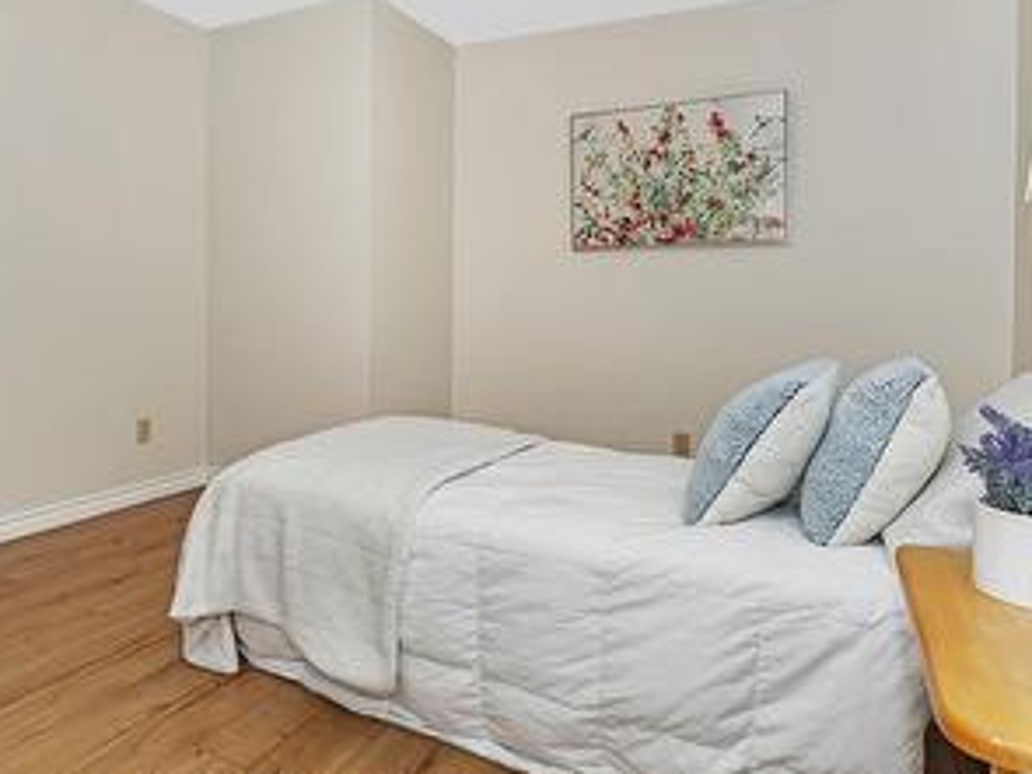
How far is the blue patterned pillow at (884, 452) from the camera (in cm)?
132.8
